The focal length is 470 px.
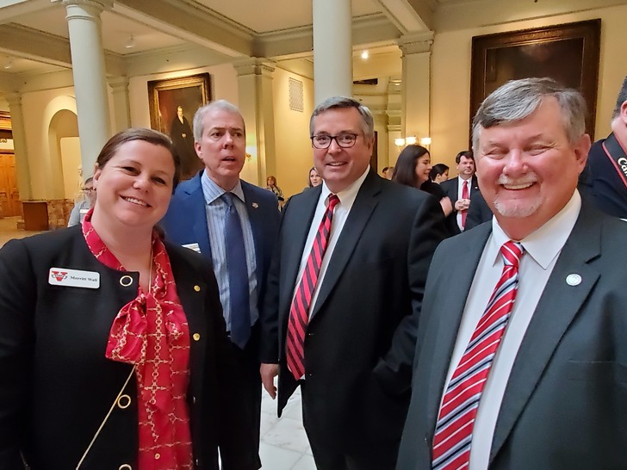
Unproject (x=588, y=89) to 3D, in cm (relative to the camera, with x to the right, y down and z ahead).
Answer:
(507, -269, 867)

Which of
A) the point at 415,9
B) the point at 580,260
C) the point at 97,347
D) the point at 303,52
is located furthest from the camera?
the point at 303,52

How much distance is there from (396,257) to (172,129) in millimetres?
12322

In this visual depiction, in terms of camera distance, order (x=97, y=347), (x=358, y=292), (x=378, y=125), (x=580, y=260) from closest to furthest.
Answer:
(x=580, y=260) → (x=97, y=347) → (x=358, y=292) → (x=378, y=125)

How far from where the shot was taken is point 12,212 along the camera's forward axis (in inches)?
749

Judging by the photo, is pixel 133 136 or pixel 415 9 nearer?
pixel 133 136

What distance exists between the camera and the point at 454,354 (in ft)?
3.56

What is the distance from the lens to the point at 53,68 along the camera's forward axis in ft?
45.7

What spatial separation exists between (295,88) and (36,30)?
6306 mm

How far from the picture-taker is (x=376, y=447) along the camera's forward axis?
167 centimetres

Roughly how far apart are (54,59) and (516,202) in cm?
1316

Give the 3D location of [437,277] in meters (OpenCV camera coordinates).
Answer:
(0.33, 0.11, 1.24)

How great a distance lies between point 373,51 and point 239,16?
362 cm

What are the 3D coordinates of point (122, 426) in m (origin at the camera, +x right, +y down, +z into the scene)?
(-0.48, 0.48, 1.20)

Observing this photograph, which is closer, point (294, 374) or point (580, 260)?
point (580, 260)

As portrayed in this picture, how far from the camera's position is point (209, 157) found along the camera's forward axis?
1969 millimetres

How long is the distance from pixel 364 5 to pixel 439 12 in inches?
60.4

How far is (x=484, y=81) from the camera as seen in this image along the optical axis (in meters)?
9.38

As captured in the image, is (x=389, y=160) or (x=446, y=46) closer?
(x=446, y=46)

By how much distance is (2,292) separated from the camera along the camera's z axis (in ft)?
3.66

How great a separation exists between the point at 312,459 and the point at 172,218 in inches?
58.2

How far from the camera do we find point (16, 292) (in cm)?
112

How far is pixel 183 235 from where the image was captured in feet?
6.53
